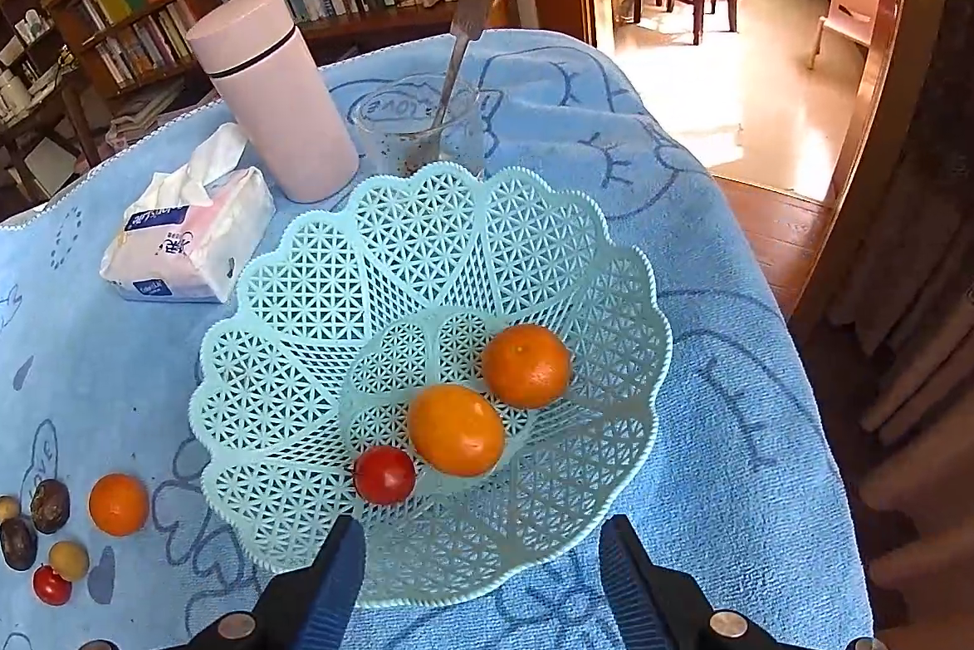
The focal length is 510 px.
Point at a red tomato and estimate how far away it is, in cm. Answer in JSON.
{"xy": [384, 475], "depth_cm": 22.0}
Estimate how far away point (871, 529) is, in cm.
72.6
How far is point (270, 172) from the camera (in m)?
0.321
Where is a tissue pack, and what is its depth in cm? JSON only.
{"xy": [188, 236], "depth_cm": 28.3}
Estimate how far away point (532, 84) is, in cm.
33.8
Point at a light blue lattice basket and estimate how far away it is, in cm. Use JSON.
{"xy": [317, 319], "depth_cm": 26.9}
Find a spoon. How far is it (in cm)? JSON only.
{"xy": [454, 67], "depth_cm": 26.4}
